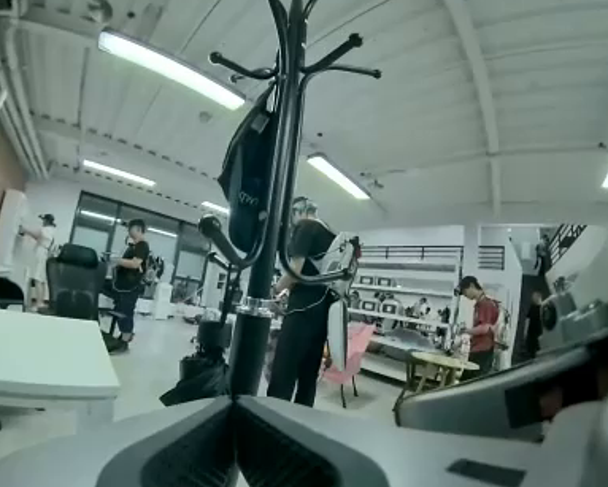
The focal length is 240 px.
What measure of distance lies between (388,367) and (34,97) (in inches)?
249.64

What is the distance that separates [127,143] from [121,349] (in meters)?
3.058

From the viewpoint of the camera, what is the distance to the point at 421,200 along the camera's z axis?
3.991 meters

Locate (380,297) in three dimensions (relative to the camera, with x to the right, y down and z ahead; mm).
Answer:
(1321, 887, 4147)

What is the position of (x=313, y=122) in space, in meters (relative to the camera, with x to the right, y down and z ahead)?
(0.151, -1.335, 2.650)

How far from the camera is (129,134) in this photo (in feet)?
8.933

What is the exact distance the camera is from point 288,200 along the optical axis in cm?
35.6

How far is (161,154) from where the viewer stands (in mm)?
3315

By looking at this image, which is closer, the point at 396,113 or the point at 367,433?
the point at 367,433

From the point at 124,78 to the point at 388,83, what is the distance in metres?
2.516

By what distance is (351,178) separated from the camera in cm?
314.1

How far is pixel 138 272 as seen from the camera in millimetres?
2203

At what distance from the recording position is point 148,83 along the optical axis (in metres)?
1.952

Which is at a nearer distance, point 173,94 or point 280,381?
point 280,381

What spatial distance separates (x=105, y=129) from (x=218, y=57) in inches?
143.24

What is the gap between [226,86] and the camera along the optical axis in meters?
1.729

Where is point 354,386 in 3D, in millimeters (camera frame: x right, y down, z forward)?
(703, 1698, 2702)

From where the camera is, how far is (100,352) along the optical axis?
43.9 cm

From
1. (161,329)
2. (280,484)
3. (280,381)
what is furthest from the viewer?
(161,329)

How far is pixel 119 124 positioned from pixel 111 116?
0.190 metres

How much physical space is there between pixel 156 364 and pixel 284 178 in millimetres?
2733

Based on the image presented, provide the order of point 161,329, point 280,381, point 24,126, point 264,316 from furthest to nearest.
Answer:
1. point 161,329
2. point 24,126
3. point 280,381
4. point 264,316

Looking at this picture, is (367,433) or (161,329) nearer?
(367,433)
